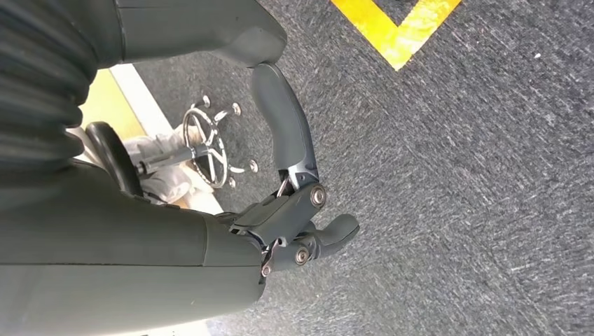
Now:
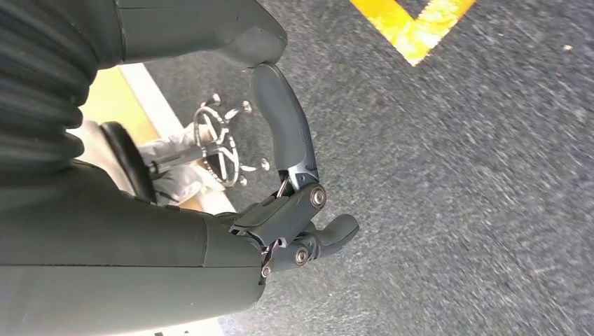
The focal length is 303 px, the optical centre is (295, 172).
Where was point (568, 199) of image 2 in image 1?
[540, 199]
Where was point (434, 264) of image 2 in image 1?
[417, 264]
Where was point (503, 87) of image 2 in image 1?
[480, 92]
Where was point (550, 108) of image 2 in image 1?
[523, 113]
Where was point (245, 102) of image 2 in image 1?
[235, 104]
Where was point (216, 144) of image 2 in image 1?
[205, 145]
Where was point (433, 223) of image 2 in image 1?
[416, 224]
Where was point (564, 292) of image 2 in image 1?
[538, 289]
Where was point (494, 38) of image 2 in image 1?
[471, 45]
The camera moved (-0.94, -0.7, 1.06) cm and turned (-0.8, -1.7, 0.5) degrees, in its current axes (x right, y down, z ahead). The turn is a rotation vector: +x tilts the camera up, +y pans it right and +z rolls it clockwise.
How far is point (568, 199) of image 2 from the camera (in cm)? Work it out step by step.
In image 1: (540, 199)
Lens distortion: small
Corrected for the turn = (540, 199) rotated by (0.8, 1.7, -0.5) degrees = (555, 193)
Shift in x = 555 - 568 = -13 px
Pixels from centre = 555 - 295 = 260 px
Depth = (focal length * move right - pixels from centre * move ahead) / shift = (303 * (-0.94) - 260 * 1.06) / (-13) = (-284.82 - 275.6) / (-13) = -560.42 / (-13) = 43.1 cm
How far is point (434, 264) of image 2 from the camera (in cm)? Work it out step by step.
In image 1: (417, 264)
Lens distortion: small
Corrected for the turn = (417, 264) rotated by (0.8, 1.7, -0.5) degrees = (428, 259)
Shift in x = 428 - 434 = -6 px, too small to triangulate
Depth by eye ≈ 63.7 cm
